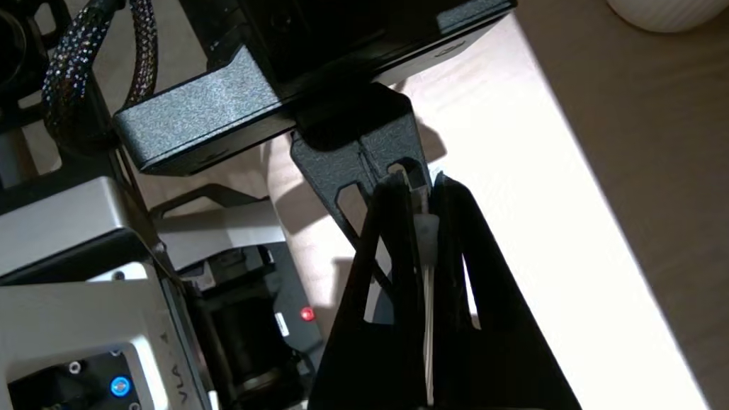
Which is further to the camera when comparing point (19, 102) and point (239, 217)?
point (239, 217)

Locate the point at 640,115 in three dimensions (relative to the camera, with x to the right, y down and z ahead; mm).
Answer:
(184, -60, 295)

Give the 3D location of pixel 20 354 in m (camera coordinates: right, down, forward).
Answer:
(-0.175, 0.076, 0.240)

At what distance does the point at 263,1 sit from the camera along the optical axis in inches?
4.28

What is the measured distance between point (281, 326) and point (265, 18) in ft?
2.44

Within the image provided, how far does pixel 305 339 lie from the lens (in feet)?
2.58

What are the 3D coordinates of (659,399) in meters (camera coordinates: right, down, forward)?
(0.179, 0.117, 0.269)

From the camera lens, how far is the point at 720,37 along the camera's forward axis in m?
0.30

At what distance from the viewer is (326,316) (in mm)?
297

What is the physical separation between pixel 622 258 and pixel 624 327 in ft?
0.14

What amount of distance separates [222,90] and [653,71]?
0.30 metres

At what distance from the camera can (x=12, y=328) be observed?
24.1 centimetres

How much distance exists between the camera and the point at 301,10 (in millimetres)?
110

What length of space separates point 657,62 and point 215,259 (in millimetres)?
739

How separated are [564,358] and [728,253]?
0.12 m

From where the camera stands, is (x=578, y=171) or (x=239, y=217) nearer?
(x=578, y=171)

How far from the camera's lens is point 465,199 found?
0.354 feet

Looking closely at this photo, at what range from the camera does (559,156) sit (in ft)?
0.97

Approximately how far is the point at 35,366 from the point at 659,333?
0.36 m

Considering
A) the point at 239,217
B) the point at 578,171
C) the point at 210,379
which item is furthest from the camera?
the point at 239,217

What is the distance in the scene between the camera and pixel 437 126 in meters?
0.31

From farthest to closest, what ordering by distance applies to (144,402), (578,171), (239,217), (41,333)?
(239,217) → (144,402) → (578,171) → (41,333)

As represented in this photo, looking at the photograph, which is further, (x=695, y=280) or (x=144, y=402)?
(x=144, y=402)
